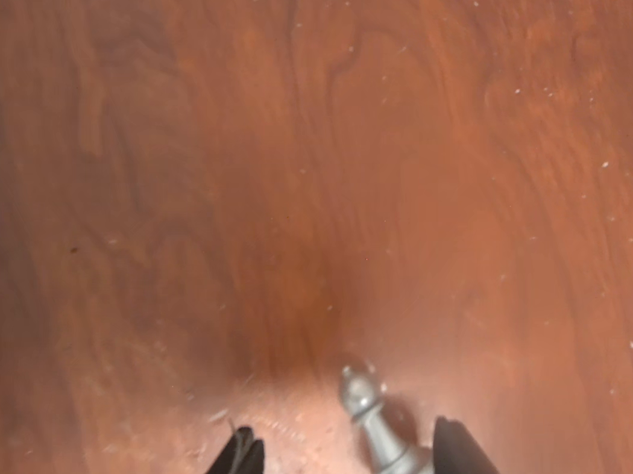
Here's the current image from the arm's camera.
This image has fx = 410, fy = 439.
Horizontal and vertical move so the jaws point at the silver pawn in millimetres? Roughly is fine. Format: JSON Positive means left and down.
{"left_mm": -11, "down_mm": 46}
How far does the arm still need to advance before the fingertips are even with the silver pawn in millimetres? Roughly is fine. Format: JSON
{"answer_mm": 26}
